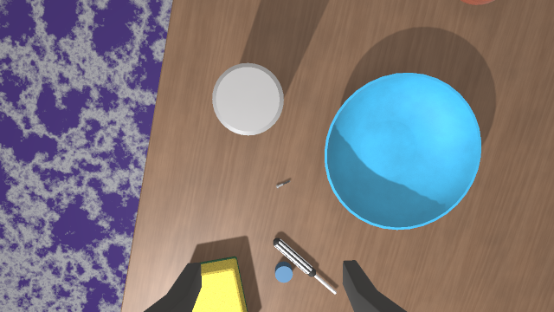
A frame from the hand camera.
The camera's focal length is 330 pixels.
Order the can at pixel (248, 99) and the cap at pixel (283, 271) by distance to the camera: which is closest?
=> the can
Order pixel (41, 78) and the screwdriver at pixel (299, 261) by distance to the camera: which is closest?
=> the screwdriver at pixel (299, 261)
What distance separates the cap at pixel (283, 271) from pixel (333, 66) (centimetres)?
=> roughly 27.7 cm
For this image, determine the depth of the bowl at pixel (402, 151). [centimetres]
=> roughly 43.0 cm
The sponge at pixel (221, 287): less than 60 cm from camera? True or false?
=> true
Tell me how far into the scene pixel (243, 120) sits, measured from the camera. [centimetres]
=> roughly 30.1 cm
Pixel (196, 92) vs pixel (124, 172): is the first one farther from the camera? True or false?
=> false
